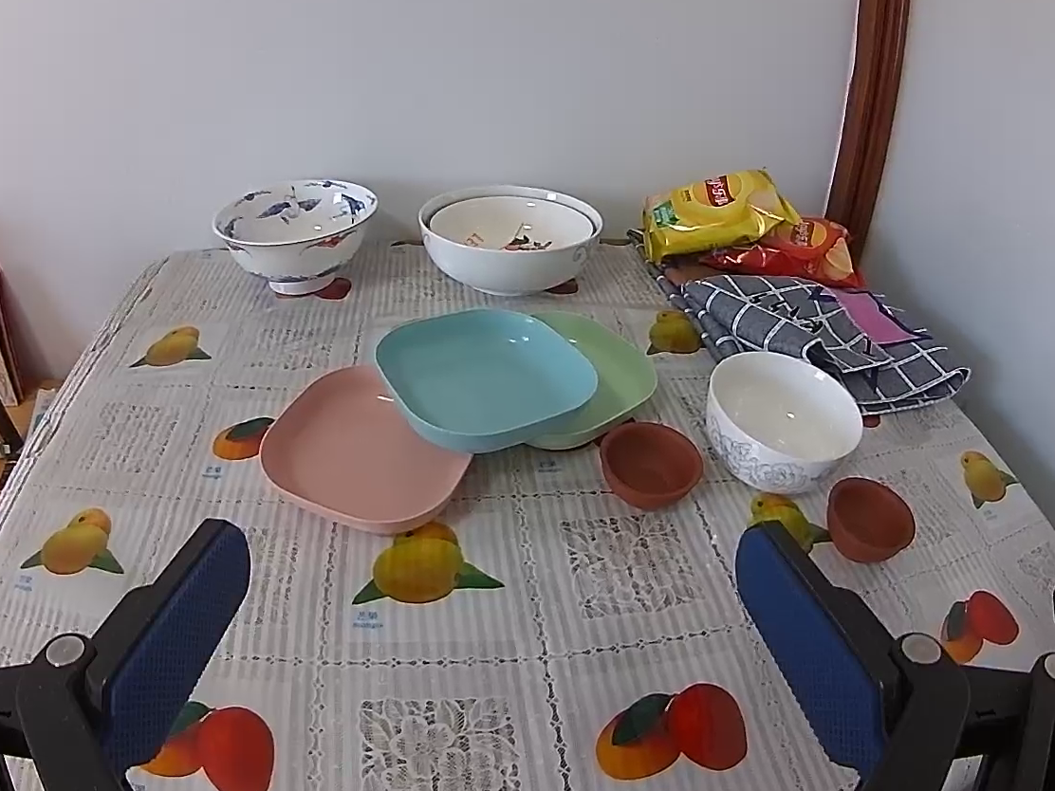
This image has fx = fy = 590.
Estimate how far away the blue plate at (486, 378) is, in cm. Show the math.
True size ≈ 14.2 cm
Opposite edges: (393, 399), (586, 356)
Size in the image = √((586 - 393)² + (399 - 356)²) = 198 px
Distance = focal length × true size / size in the image = 590 × 14.2 / 198 = 42.3 cm
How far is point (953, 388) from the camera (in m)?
0.448
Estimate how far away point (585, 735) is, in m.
0.250
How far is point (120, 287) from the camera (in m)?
0.699
